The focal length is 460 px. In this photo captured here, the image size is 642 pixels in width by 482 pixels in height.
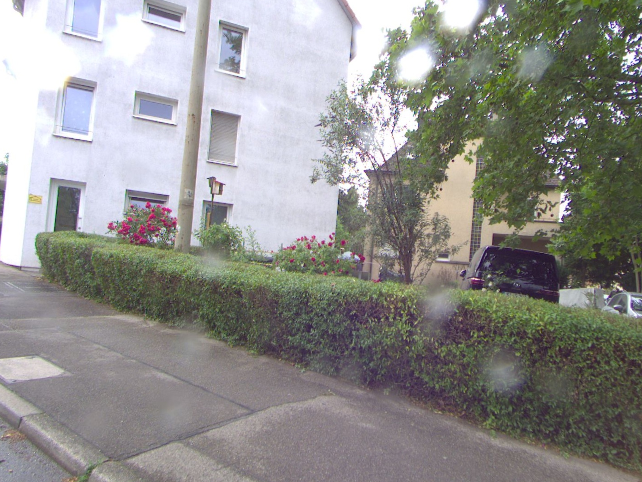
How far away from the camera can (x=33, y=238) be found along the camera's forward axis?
12750mm

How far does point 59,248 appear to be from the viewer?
9.65 meters

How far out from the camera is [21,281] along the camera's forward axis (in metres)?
10.5

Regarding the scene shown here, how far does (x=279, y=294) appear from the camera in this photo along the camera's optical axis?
5395mm

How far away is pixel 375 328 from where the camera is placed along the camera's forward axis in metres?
4.55

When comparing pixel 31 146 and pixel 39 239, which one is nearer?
pixel 39 239

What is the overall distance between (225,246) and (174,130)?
6.59 meters

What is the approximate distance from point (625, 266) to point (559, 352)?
22.0m

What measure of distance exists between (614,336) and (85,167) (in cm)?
1352

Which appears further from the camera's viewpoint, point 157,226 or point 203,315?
point 157,226

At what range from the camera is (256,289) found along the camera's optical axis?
570 centimetres

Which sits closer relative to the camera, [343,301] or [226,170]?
[343,301]

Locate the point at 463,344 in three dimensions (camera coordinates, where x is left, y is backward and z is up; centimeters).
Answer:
(-126, -391, -88)

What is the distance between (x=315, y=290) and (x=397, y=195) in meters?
2.45

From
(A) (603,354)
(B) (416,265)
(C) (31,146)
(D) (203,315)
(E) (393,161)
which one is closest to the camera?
(A) (603,354)

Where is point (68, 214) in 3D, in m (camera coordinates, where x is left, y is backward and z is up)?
(10.72, -20.31, 1.07)

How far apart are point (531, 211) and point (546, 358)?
13.8 feet

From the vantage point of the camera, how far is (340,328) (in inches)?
192

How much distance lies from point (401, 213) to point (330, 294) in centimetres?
271

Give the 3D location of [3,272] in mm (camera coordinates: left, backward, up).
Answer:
(7823, -11795, -773)

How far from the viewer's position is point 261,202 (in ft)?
48.5

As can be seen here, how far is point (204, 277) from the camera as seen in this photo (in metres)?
6.32

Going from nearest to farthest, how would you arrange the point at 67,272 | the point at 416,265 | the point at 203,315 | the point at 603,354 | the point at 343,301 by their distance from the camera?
the point at 603,354
the point at 343,301
the point at 203,315
the point at 416,265
the point at 67,272
